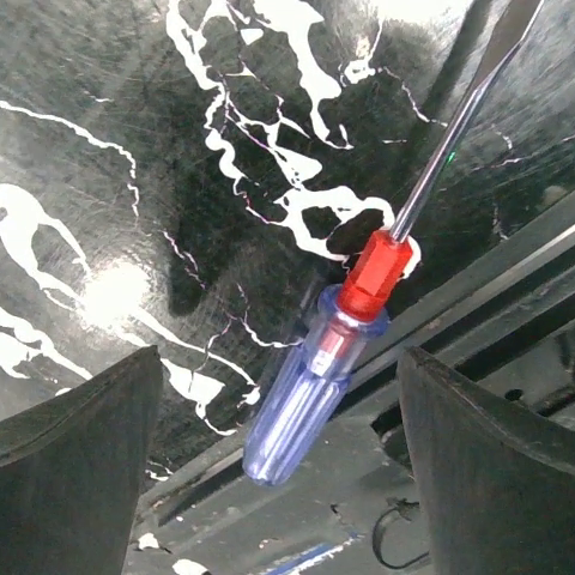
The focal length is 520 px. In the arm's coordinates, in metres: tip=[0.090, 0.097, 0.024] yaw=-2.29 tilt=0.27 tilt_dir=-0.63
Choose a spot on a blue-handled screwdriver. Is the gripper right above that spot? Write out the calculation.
Blue-handled screwdriver: at (350, 322)
Spot straight below the gripper: (261, 322)
Error right in the image: about 0.025 m
Error up in the image: about 0.013 m
Image right, in the arm's axes = (cos(yaw), sin(yaw)) = (cos(-2.29), sin(-2.29)) = (-0.659, -0.752)
Image up, in the arm's axes = (-sin(yaw), cos(yaw)) = (0.752, -0.659)
Move = error right * image right + error up * image up = 0.025 * (-0.659, -0.752) + 0.013 * (0.752, -0.659) = (-0.007, -0.027) m
Goal = tip + move = (0.090, 0.097) + (-0.007, -0.027) = (0.083, 0.070) m
Distance to move = sqrt((-0.007)^2 + (-0.027)^2) = 0.028 m
Lined up (within 0.02 m)? 0.028 >= 0.02, so no
